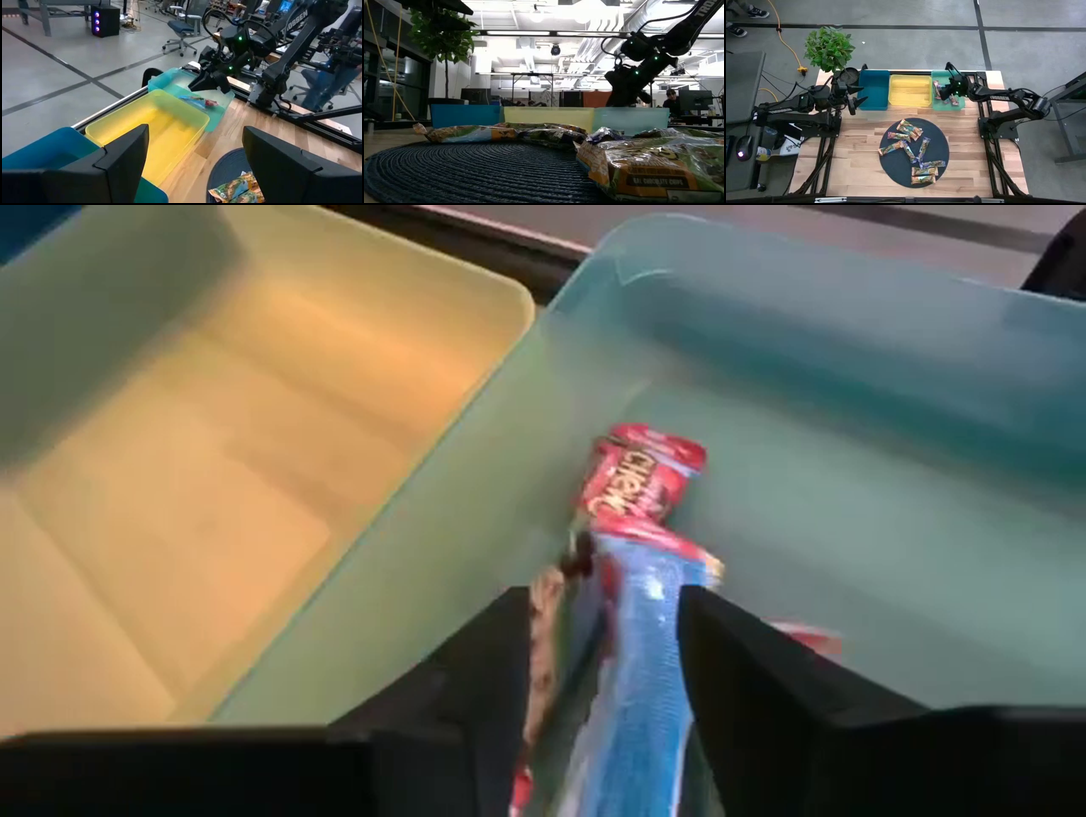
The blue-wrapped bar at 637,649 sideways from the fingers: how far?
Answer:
It's 1.2 cm right.
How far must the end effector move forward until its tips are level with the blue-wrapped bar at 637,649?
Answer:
Close to 3.3 cm.
